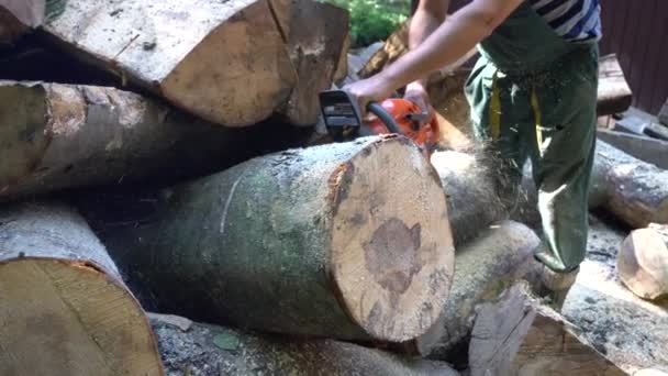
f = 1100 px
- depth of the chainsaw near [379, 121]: 142.7in.
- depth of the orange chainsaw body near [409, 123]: 158.6in.
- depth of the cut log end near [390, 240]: 116.4in.
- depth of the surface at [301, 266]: 111.1in.
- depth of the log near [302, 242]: 111.4in.
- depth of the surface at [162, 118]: 128.5in.
